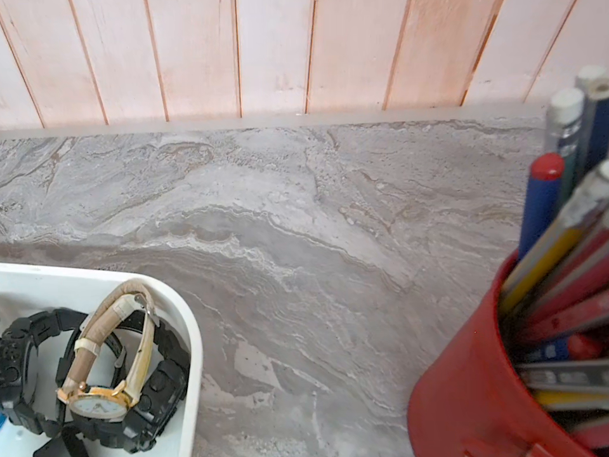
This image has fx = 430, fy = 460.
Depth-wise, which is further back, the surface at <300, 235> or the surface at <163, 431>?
the surface at <300, 235>
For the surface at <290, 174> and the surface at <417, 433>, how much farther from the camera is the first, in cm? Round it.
13 centimetres
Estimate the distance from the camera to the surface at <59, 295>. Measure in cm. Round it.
24 centimetres
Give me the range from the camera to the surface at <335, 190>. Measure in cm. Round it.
37 centimetres
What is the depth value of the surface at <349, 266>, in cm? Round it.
33 centimetres
